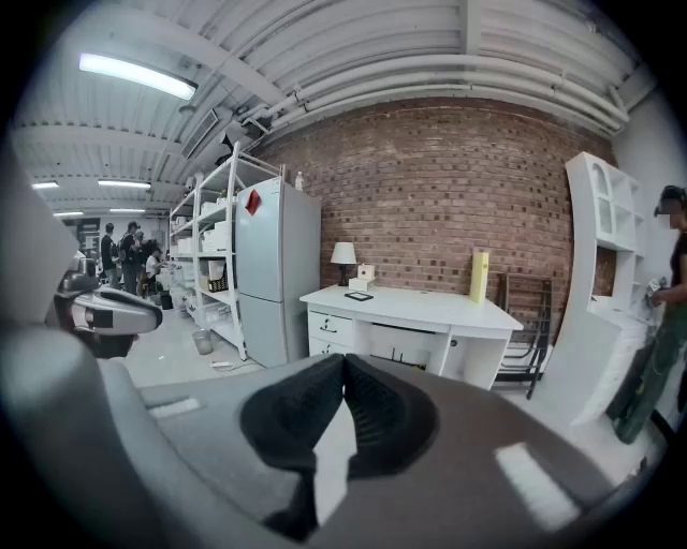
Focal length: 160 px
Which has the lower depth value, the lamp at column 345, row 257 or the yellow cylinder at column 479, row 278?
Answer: yellow cylinder
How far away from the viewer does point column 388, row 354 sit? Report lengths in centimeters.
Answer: 132.9
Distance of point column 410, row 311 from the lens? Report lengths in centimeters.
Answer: 78.7
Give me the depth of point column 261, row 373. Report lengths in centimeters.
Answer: 6.8
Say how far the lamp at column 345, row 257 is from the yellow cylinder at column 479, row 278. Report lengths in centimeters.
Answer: 96.2
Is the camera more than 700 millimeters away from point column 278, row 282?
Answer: Yep.
